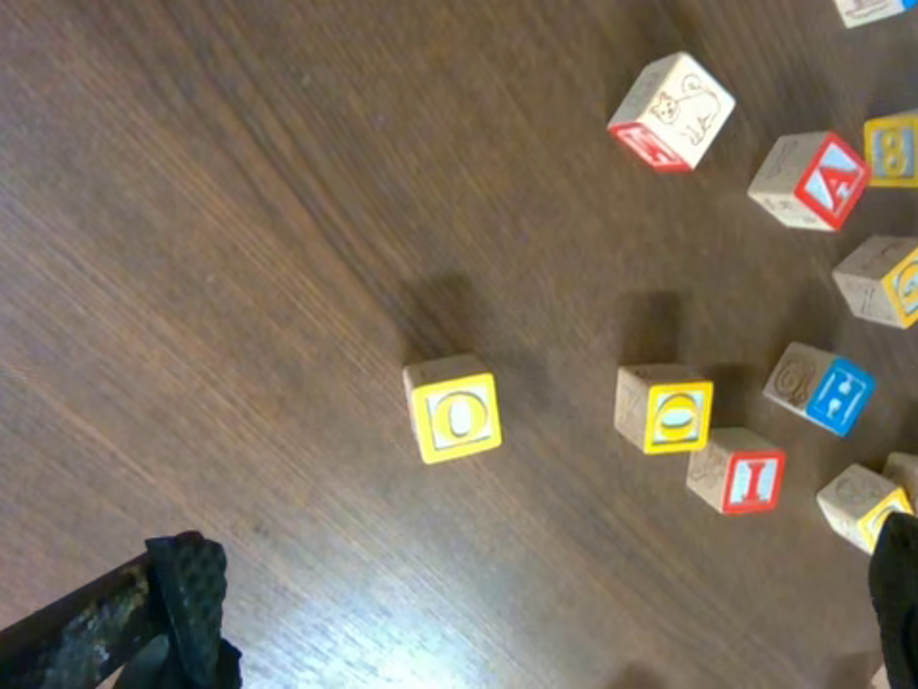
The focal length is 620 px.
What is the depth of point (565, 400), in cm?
27.7
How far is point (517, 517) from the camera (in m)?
0.284
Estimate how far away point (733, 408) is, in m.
0.306
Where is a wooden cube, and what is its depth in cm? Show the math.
Position in the image: (674, 111)
Endpoints: (642, 158), (703, 67)
Size in the image = √((703 − 642)² + (158 − 67)²) = 110 px
Physical size ≈ 3.9 cm
Depth = focal length × physical size ÷ size in the image = 620 × 3.9 ÷ 110 = 22.0 cm
